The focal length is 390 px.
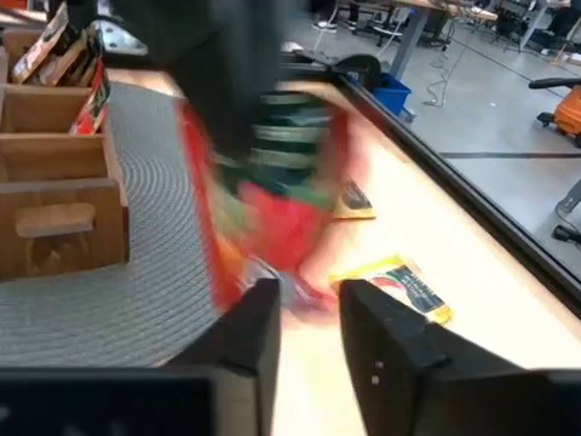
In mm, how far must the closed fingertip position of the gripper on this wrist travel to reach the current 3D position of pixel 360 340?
26

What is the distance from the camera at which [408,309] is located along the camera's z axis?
0.08m

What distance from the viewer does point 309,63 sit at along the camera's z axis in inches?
24.44

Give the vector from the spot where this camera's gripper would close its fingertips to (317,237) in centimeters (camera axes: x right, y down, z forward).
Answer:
(0.3, -1.2, 1.5)

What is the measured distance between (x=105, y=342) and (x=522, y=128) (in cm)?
363.3

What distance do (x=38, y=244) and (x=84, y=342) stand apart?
0.203 ft

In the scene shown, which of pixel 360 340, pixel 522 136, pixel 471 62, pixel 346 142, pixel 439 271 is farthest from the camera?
pixel 471 62

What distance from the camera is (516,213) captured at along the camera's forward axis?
6.895 feet

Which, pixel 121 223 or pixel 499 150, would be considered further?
pixel 499 150

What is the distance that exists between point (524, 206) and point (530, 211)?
3.9 centimetres

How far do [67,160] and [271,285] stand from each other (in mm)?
241

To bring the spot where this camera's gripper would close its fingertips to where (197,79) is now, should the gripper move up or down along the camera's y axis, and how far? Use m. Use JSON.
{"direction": "up", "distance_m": 0.057}

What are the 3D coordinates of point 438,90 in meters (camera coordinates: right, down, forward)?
(1.251, -1.082, 3.368)

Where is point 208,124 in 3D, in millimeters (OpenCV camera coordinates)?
(-24, -27, 111)

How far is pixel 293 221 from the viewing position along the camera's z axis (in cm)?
12.1

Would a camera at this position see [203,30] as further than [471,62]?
No

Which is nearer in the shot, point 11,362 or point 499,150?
point 11,362

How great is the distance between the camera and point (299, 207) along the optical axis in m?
0.12

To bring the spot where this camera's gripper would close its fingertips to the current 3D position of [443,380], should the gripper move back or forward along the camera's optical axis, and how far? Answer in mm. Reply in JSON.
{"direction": "back", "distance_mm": 55}

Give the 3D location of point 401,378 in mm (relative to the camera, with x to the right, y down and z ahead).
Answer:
(19, 27, 67)

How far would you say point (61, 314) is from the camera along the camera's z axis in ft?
0.71

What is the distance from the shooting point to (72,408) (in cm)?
3.4

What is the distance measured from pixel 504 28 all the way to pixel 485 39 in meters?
0.23

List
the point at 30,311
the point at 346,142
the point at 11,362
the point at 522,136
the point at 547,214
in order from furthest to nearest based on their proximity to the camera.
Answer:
the point at 522,136 → the point at 547,214 → the point at 30,311 → the point at 11,362 → the point at 346,142

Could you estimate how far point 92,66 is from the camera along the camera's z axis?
0.31 meters

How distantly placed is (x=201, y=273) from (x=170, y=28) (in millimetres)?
186

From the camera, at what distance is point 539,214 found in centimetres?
214.3
